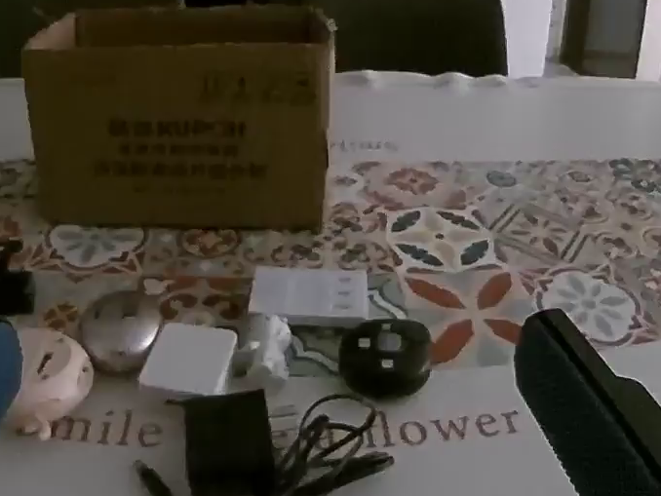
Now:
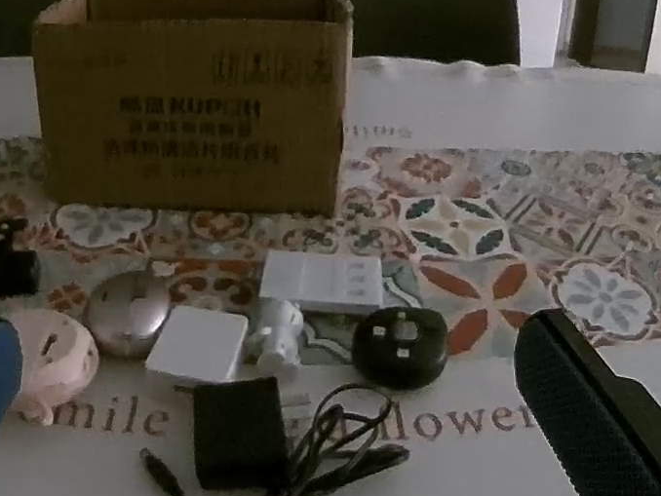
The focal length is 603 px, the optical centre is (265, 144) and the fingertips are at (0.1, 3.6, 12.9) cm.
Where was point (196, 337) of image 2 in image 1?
[187, 352]
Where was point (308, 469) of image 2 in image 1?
[295, 476]
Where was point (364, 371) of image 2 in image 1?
[349, 382]
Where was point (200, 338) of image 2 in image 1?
[190, 353]
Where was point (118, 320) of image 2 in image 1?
[111, 337]
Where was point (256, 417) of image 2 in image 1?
[246, 427]
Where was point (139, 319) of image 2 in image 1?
[131, 335]
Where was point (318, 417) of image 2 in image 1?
[304, 427]
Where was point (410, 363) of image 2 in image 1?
[395, 374]
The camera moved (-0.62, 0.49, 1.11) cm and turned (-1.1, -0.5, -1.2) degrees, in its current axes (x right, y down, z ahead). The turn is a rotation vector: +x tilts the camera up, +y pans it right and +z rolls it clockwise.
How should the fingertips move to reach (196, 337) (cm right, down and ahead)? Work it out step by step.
Match in image 1: (187, 352)
Lens distortion: small
Without the rotation = (187, 352) rotated by (1.1, 0.5, 1.2) degrees = (189, 337)
Parallax in x = 189 - 196 = -7 px, too small to triangulate
Depth by eye: about 30.8 cm
Right of the camera: about -3.7 cm
Down from the camera: about 10.3 cm
From the fingertips = (right, down, depth) - fingertips = (-3.7, 10.3, 30.8) - (0.1, 3.6, 12.9) = (-3.8, 6.7, 17.9) cm
Between the fingers? no
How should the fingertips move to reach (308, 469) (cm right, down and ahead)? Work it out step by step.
Match in image 1: (295, 476)
Lens distortion: too large to triangulate
Depth by eye: about 22.8 cm
Right of the camera: about 1.8 cm
Down from the camera: about 13.7 cm
From the fingertips = (right, down, depth) - fingertips = (1.8, 13.7, 22.8) - (0.1, 3.6, 12.9) = (1.7, 10.1, 9.9) cm
Between the fingers? no
